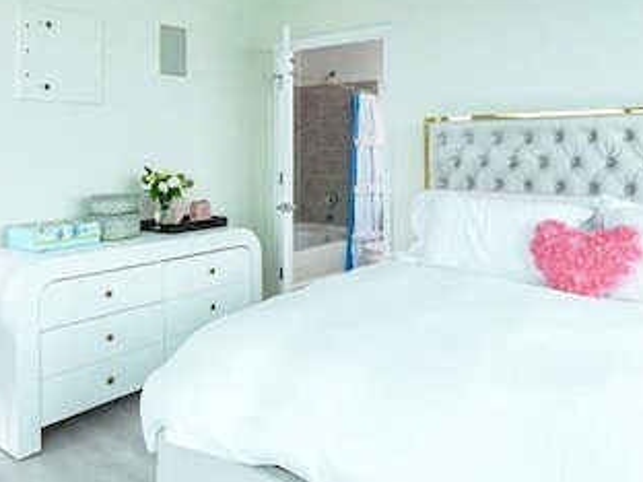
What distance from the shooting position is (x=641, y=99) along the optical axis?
2.71 m

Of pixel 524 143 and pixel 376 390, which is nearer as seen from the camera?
pixel 376 390

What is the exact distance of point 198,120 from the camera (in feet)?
11.4

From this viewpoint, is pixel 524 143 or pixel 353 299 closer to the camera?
pixel 353 299

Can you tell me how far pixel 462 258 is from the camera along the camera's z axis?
100 inches

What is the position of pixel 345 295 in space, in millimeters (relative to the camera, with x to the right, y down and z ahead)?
(66, 173, 2019)

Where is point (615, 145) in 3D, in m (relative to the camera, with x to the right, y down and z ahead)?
(1.31, -0.46, 2.74)

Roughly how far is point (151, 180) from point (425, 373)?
7.04ft

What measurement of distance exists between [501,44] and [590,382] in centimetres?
216

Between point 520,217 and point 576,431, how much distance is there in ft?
4.57

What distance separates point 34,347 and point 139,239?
767 millimetres

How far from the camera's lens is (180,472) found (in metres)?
1.70

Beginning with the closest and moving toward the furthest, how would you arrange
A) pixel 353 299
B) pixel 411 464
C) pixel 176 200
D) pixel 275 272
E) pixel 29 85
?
pixel 411 464
pixel 353 299
pixel 29 85
pixel 176 200
pixel 275 272

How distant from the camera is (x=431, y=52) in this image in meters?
3.24

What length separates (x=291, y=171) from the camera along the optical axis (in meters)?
3.41

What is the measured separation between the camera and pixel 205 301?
3.04 metres

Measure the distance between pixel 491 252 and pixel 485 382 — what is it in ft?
3.89

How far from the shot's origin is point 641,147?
268 cm

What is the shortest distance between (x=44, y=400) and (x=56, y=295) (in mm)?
436

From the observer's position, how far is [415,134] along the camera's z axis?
3.36 meters

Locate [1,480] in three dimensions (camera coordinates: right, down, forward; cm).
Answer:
(-122, 90, 213)

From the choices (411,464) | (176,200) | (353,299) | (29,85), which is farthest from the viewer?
(176,200)
